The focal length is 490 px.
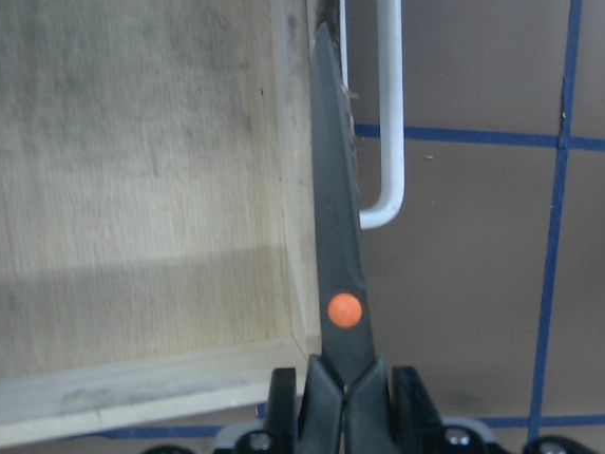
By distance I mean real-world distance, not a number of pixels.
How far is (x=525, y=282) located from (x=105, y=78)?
35.2 cm

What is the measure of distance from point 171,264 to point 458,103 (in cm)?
25.5

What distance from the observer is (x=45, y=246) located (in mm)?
244

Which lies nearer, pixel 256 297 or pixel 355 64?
pixel 256 297

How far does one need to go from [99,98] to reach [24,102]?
34mm

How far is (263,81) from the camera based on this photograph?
0.257 meters

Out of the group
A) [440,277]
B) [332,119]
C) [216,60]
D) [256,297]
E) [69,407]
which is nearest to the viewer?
[332,119]

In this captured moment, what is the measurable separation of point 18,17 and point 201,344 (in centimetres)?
18.4

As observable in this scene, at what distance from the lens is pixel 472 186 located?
393 millimetres

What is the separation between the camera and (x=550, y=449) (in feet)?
0.342

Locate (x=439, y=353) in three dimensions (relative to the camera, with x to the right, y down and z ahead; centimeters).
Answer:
(11.5, 10.6, 41.2)

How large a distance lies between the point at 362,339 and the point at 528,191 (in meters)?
0.307

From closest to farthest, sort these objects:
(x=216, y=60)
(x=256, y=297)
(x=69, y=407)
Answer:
(x=69, y=407)
(x=216, y=60)
(x=256, y=297)

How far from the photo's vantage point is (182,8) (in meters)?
0.242

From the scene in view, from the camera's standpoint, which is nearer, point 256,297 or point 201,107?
point 201,107

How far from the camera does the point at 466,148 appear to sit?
0.388 m

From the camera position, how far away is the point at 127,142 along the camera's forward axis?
0.245 meters

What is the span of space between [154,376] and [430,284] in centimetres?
23.9

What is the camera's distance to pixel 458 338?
41.2 centimetres

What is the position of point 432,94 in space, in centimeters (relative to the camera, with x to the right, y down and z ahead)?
(10.1, -10.3, 37.8)

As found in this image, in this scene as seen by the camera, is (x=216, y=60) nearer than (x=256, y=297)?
Yes

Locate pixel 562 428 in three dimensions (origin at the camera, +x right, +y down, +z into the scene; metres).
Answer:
(0.231, 0.179, 0.436)

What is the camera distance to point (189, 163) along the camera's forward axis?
25.4 cm
